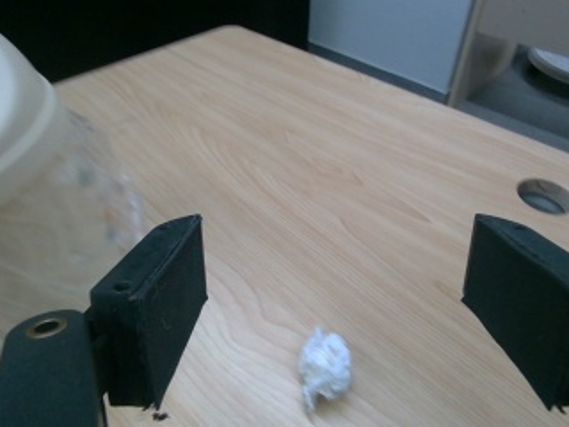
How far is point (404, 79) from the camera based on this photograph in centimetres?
158.8

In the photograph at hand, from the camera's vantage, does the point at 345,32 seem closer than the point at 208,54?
No

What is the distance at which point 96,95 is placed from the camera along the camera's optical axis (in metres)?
0.501

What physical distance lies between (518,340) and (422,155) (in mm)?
339

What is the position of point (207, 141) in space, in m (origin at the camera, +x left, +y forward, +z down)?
(0.083, 0.420, -0.077)

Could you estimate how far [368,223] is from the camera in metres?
0.328

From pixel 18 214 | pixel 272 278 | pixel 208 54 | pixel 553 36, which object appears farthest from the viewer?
pixel 553 36

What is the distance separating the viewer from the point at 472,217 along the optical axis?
328mm

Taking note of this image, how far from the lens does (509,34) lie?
125.8 cm

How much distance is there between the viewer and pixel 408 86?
159.7 centimetres

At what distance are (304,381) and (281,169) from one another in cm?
21.3

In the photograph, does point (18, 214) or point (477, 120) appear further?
point (477, 120)

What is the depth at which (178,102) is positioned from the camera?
0.484 meters

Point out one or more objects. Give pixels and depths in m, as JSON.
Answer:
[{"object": "ball", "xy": [324, 363], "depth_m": 0.217}]

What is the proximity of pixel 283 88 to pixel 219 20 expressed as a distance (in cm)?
133.1

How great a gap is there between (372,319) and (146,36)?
150.8 cm

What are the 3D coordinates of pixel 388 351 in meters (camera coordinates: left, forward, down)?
(-0.068, 0.247, 0.089)

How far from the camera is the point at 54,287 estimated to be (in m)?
0.208
